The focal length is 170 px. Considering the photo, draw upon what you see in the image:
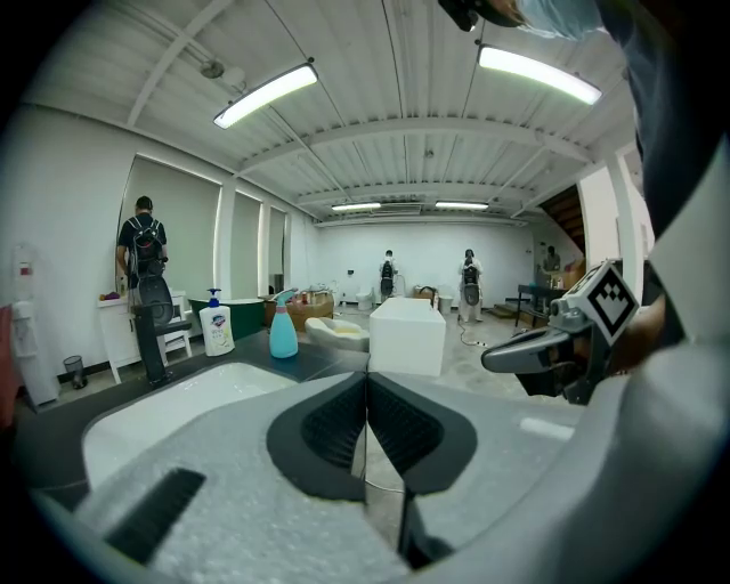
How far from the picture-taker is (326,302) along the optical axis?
318.8cm

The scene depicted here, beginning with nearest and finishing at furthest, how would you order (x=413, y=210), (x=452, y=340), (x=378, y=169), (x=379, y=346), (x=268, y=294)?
(x=379, y=346), (x=452, y=340), (x=378, y=169), (x=268, y=294), (x=413, y=210)

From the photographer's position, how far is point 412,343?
162.3 centimetres

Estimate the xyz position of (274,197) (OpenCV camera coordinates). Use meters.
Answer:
(-2.096, -2.094, 3.423)

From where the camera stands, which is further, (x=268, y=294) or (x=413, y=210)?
(x=413, y=210)

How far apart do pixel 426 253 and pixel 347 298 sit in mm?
2646

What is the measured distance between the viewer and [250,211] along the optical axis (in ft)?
9.630

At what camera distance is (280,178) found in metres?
2.958

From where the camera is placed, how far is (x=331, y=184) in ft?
11.085

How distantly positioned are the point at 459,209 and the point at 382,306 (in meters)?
3.831

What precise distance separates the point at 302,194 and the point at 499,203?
4742mm

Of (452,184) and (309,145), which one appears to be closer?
(309,145)

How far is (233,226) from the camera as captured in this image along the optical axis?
2.604 meters

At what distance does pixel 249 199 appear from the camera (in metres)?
2.853

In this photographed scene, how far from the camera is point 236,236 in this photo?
2710 millimetres

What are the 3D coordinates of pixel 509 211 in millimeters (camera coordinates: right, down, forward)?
(3879, -2097, 3640)

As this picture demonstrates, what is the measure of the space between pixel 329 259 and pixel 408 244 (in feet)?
7.990

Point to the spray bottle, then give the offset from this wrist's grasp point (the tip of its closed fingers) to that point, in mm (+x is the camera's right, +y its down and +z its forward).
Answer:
[282,333], offset (-250, 76, 354)
